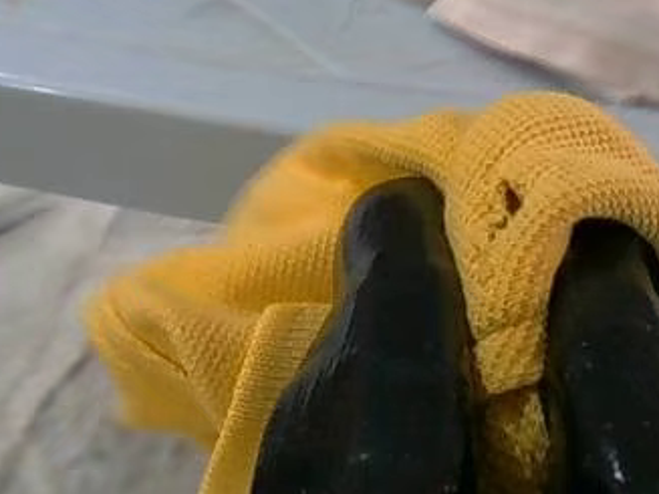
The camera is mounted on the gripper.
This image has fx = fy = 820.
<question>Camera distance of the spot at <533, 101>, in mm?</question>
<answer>About 83 mm.</answer>
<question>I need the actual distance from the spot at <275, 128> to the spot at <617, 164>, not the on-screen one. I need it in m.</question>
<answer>About 0.182 m.</answer>
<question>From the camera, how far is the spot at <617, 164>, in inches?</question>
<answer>About 2.9 in.</answer>
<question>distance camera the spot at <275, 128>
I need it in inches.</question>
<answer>About 9.8 in.</answer>
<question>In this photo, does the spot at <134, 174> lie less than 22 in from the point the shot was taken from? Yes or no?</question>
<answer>Yes.</answer>
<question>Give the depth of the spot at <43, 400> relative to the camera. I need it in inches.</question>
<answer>About 41.9 in.</answer>
